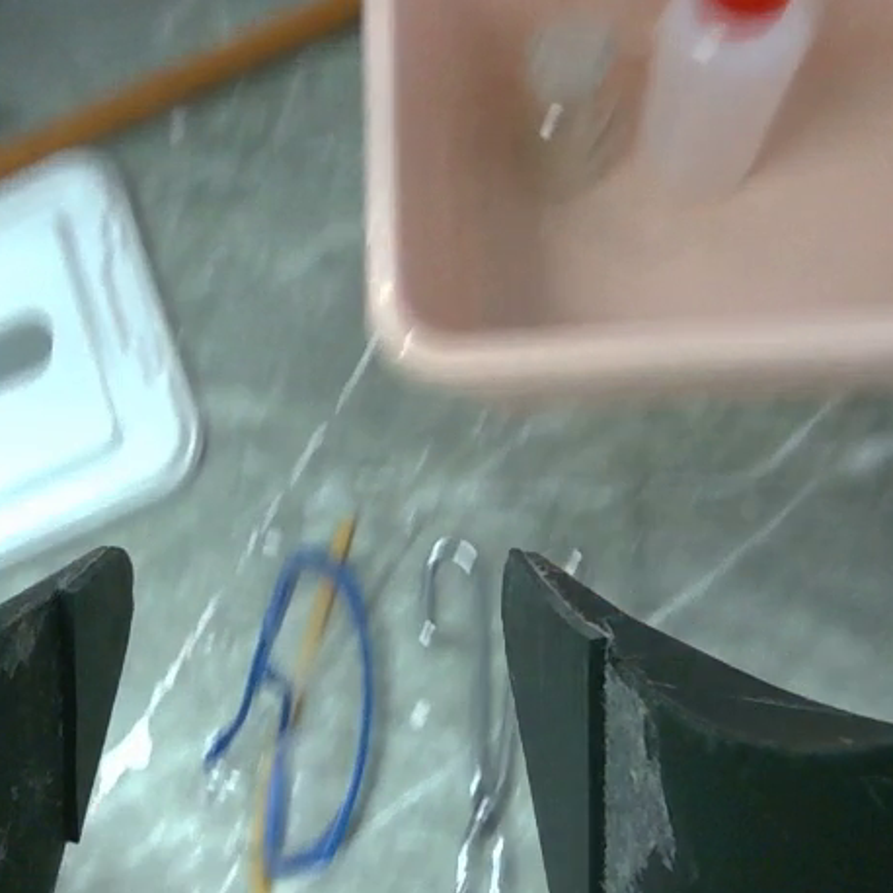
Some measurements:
Could you check whether the gripper is right or left of the bottle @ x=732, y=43 in this image? Answer: Left
Would the gripper fingertips undershoot the bottle given a forward move of 50 cm? Answer: No
